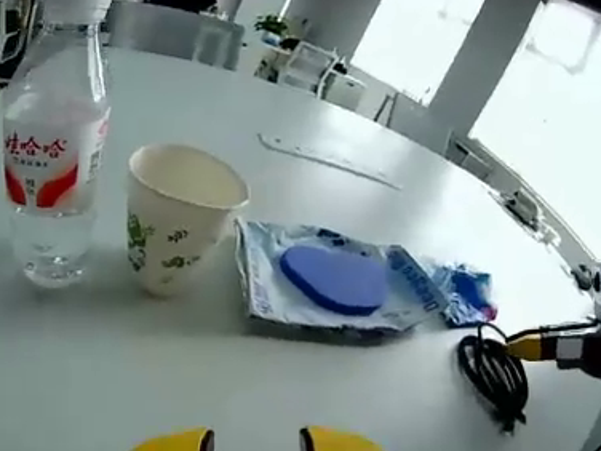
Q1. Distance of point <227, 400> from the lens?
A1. Roughly 166 millimetres

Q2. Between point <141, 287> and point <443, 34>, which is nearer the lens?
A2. Point <141, 287>

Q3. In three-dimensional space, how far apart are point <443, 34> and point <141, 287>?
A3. Roughly 4098 millimetres

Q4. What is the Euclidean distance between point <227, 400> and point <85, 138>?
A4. Roughly 157 millimetres

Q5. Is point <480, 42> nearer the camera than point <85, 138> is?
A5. No

